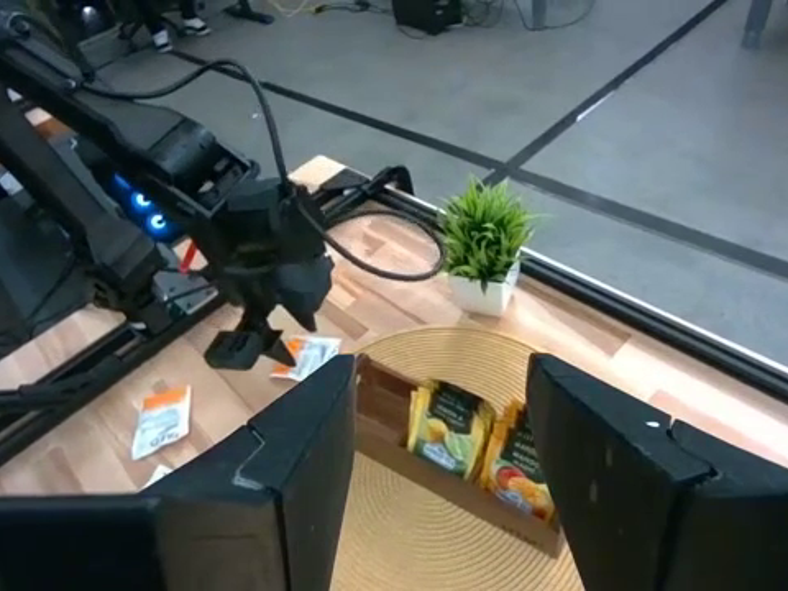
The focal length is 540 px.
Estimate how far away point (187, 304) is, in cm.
71.7
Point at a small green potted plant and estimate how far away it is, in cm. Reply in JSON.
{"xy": [486, 220], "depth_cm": 56.0}
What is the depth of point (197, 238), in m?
0.48
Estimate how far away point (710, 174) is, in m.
2.04
